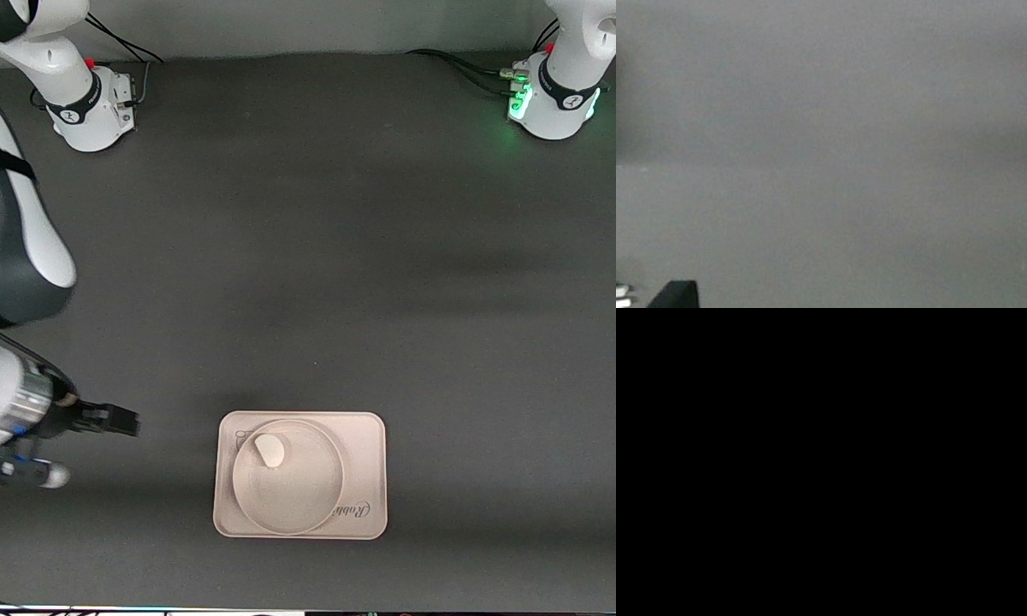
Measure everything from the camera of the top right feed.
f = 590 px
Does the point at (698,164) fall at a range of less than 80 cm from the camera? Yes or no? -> Yes
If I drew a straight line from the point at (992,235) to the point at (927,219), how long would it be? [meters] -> 0.065 m
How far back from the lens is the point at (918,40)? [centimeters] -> 49.2 cm
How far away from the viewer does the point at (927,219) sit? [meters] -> 0.568 m
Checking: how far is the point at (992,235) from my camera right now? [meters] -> 0.561 m
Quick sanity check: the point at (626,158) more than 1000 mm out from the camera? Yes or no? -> No
